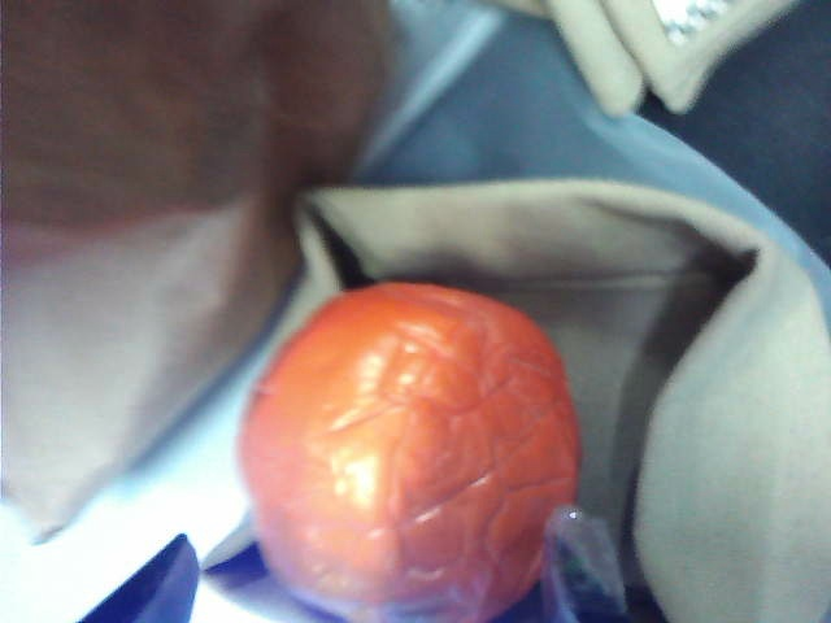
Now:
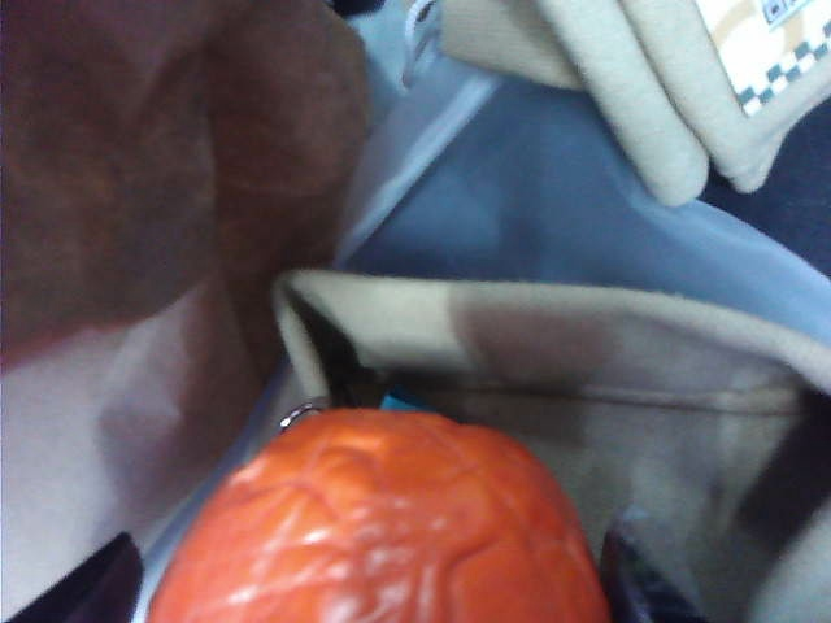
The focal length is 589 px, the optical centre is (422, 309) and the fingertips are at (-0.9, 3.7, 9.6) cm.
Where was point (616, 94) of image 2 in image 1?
[571, 19]
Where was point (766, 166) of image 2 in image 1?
[691, 91]
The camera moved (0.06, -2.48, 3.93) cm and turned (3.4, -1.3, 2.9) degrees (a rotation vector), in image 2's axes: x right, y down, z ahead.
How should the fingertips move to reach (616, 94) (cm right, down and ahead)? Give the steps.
In image 1: (571, 19)
Lens distortion: small
Without the rotation = (571, 19) rotated by (-3.4, 1.3, -2.9) degrees = (567, 52)
Parallax in x = 567 - 616 = -49 px
Pixels from centre = 567 - 422 = 145 px
Depth = (focal length · move right - pixels from centre · move ahead) / parallax = (589 · 0.06 - 145 · 3.93) / (-49) = (35.34 - 569.85) / (-49) = -534.51 / (-49) = 10.9 cm
Right of the camera = (x - centre x) · depth / focal length = (616 - 422) · 10.9 / 589 = 3.6 cm
Down from the camera = (y - centre y) · depth / focal length = (94 - 309) · 10.9 / 589 = -4.0 cm
From the fingertips = (right, down, depth) - fingertips = (3.6, -4.0, 10.9) - (-0.9, 3.7, 9.6) = (4.5, -7.7, 1.3) cm
Would closing now pinch that exact spot? no
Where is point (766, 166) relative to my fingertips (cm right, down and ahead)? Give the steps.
In image 1: (691, 91)
Lens distortion: small
Without the rotation = (691, 91) rotated by (-3.4, 1.3, -2.9) degrees = (691, 114)
Parallax in x = 691 - 766 = -75 px
Pixels from centre = 691 - 422 = 269 px
Depth = (focal length · move right - pixels from centre · move ahead) / parallax = (589 · 0.06 - 269 · 3.93) / (-75) = (35.34 - 1057.17) / (-75) = -1021.83 / (-75) = 13.6 cm
Right of the camera = (x - centre x) · depth / focal length = (766 - 422) · 13.6 / 589 = 7.9 cm
Down from the camera = (y - centre y) · depth / focal length = (166 - 309) · 13.6 / 589 = -3.3 cm
From the fingertips = (right, down, depth) - fingertips = (7.9, -3.3, 13.6) - (-0.9, 3.7, 9.6) = (8.8, -7.0, 4.0) cm
Would closing now pinch that exact spot? no
